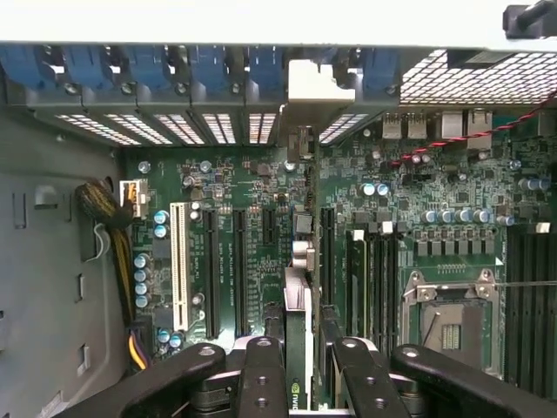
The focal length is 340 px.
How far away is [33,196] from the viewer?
14.2 centimetres

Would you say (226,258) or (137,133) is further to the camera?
(226,258)

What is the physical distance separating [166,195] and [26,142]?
0.338 ft

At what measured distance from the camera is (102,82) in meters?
0.119

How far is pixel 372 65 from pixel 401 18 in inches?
1.07

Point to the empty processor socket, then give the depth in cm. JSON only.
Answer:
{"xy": [453, 318], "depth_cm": 25.3}

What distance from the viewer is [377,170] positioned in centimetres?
24.7

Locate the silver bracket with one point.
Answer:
[318, 85]

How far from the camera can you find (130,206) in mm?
195

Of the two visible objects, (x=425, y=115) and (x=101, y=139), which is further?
(x=425, y=115)

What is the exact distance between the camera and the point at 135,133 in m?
0.183

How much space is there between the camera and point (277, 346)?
10.7 cm

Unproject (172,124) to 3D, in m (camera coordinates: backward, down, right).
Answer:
(-0.165, -0.043, -0.051)

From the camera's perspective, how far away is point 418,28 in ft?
0.308

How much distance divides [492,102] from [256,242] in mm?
175

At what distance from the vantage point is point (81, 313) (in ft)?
0.592

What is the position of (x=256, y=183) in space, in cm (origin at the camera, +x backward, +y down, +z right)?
(-24.1, -2.1, -1.5)

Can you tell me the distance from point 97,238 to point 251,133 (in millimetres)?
107

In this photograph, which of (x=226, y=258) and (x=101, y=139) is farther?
(x=226, y=258)

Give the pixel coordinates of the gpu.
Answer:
(298, 339)
